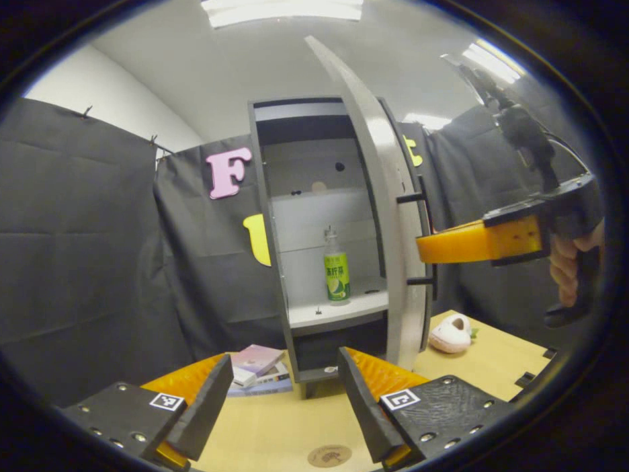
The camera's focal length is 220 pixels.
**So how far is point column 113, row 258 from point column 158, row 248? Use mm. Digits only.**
355

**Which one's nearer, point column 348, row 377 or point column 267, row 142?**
point column 348, row 377

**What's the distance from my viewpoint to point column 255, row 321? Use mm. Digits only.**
1148

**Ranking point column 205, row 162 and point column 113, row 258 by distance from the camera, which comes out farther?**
point column 205, row 162

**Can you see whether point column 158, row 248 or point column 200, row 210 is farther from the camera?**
point column 200, row 210

